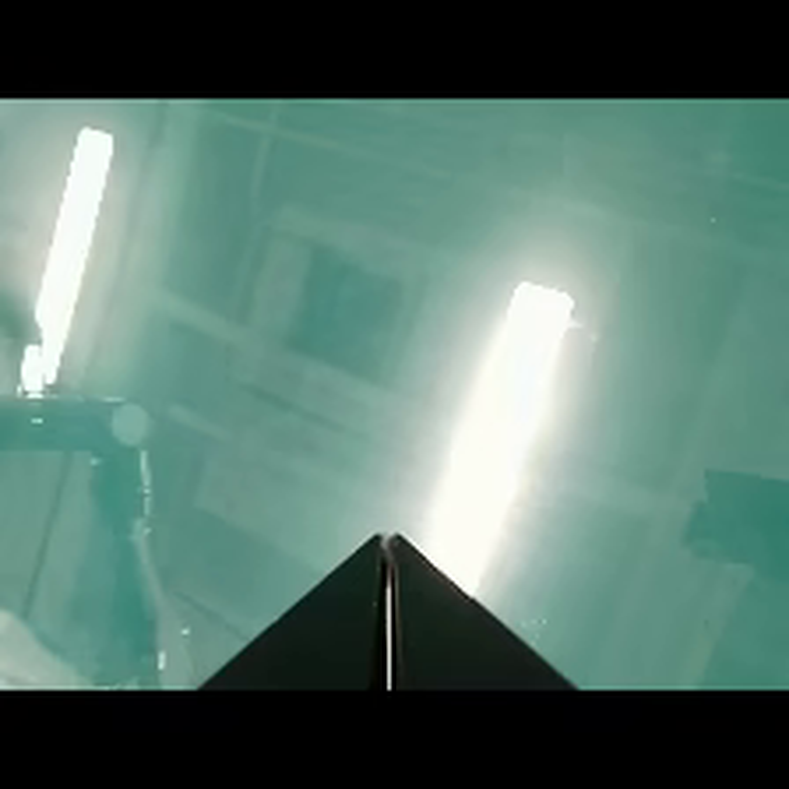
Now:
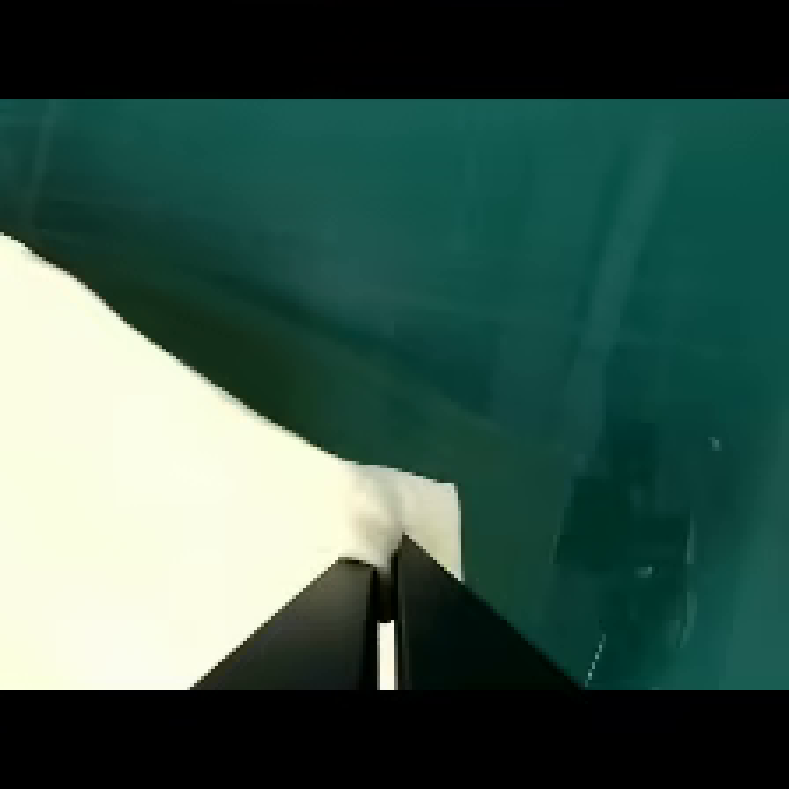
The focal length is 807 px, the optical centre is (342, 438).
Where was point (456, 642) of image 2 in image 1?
on the gripper
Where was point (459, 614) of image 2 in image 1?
on the gripper
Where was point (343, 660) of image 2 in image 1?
on the gripper
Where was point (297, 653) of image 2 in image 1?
on the gripper
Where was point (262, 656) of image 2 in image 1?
on the gripper
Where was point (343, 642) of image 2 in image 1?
on the gripper
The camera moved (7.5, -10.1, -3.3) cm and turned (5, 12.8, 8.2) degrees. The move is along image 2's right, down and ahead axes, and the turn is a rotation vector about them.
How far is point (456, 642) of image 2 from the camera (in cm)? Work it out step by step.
Match in image 1: it moves with the camera, so can't triangulate
Depth ≈ 11.5 cm
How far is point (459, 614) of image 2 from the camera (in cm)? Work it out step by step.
Match in image 1: it moves with the camera, so can't triangulate
Depth ≈ 12.6 cm
